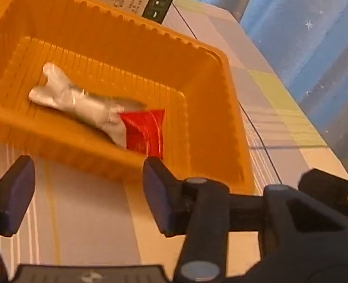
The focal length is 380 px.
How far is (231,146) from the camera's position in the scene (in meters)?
0.373

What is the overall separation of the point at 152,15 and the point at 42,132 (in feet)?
0.948

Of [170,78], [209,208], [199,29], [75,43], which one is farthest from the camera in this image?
[199,29]

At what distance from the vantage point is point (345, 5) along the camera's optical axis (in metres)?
0.826

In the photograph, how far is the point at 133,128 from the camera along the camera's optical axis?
0.350 metres

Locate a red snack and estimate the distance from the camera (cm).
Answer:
[143, 132], 35.0 cm

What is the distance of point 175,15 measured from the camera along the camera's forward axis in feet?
2.159

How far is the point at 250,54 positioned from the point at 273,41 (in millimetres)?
297

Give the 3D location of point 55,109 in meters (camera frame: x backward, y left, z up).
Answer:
(-0.357, 0.116, 0.030)

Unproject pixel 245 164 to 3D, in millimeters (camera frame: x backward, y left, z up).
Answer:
(-353, -68, -23)

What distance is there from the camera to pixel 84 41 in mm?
419

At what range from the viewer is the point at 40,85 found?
1.128ft

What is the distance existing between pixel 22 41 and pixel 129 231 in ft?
0.813

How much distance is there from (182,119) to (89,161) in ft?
0.550

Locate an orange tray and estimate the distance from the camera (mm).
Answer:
(20, 52), 382 mm

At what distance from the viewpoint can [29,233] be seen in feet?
0.888

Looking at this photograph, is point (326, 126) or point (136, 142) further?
point (326, 126)

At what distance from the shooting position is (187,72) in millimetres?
463

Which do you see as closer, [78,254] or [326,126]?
[78,254]

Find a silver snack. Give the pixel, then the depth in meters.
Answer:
[81, 102], 0.349 meters
